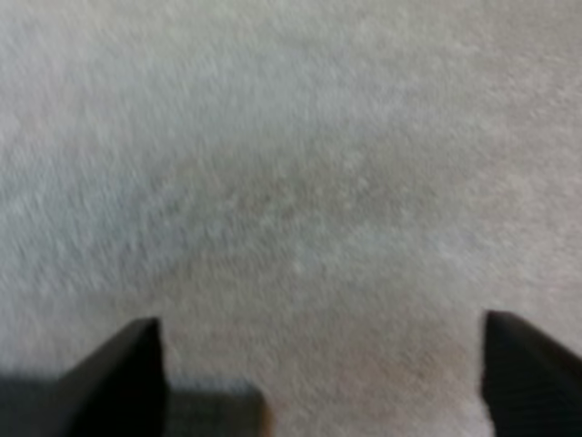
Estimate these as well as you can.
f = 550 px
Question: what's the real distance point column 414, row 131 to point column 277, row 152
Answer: 75 millimeters

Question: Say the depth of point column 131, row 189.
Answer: 236 millimeters

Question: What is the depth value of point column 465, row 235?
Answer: 264 millimeters

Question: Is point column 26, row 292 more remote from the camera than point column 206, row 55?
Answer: no

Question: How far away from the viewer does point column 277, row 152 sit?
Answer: 260 millimeters

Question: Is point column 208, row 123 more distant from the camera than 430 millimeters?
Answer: no

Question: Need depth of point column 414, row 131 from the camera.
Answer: 285 millimeters

